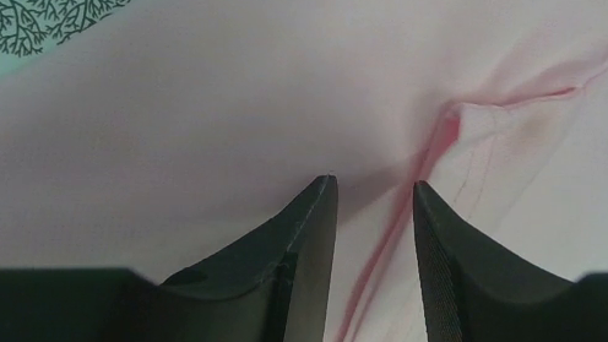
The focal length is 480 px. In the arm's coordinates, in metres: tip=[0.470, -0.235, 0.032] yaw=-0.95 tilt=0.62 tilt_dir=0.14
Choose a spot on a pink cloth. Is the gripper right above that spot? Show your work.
Pink cloth: pixel (508, 95)
Where the gripper would land: (359, 172)
Offset right in the picture: about 0.053 m
Offset up in the picture: about 0.023 m
Picture right, in the arm's axes = (cos(yaw), sin(yaw)) = (cos(-0.95), sin(-0.95)) = (0.582, -0.813)
Picture up, in the arm's axes = (-sin(yaw), cos(yaw)) = (0.813, 0.582)
Move = offset right * picture right + offset up * picture up = 0.053 * (0.582, -0.813) + 0.023 * (0.813, 0.582) = (0.050, -0.030) m
Goal = tip + move = (0.470, -0.235) + (0.050, -0.030) = (0.520, -0.265) m
Distance to move = sqrt(0.050^2 + (-0.030)^2) = 0.058 m
Lined up (within 0.02 m)? 0.058 >= 0.02, so no
